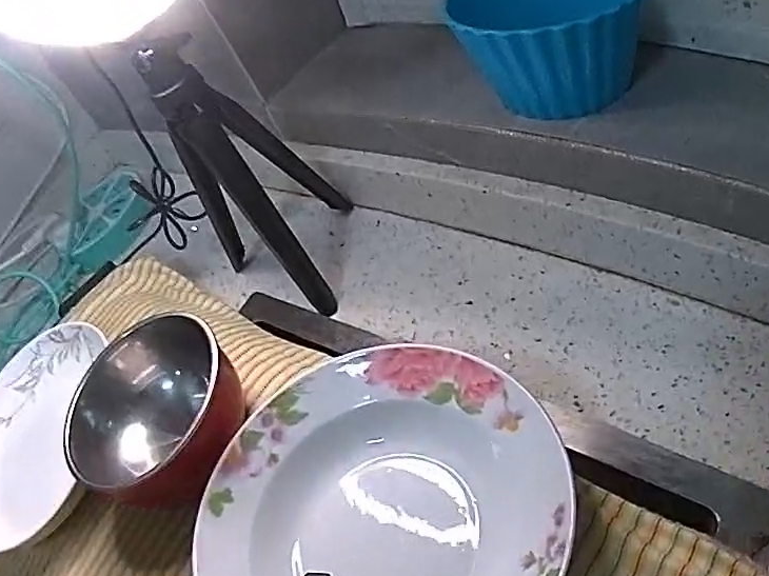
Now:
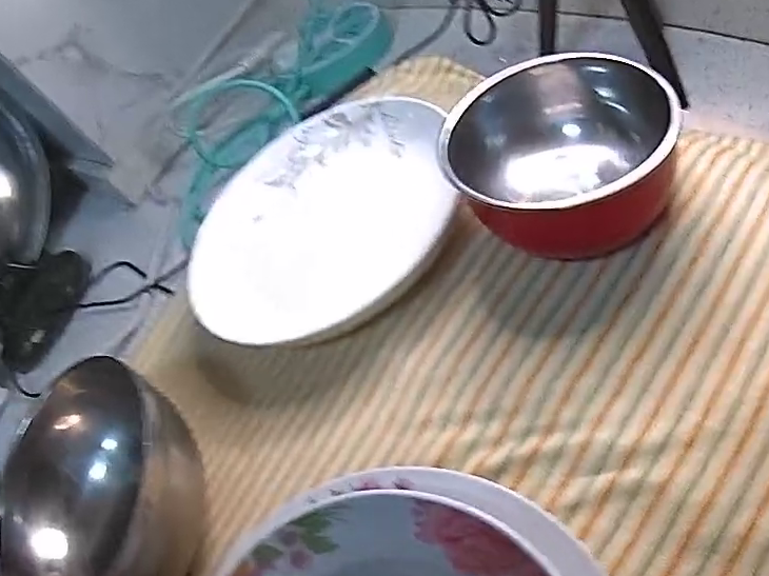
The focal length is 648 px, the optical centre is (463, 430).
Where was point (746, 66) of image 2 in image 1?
[406, 255]
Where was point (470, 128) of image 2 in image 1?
[99, 386]
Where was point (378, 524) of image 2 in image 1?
out of view
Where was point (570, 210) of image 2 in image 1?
[117, 492]
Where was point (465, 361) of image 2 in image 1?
out of view
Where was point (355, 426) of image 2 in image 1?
out of view
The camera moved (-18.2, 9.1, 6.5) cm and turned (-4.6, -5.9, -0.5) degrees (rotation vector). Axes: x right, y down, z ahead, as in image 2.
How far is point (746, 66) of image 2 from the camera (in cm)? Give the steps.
In image 1: (406, 255)
Lens distortion: too large to triangulate
Estimated depth: about 35.0 cm
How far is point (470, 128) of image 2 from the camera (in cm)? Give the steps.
In image 1: (99, 386)
Lens distortion: too large to triangulate
Estimated depth: about 29.0 cm
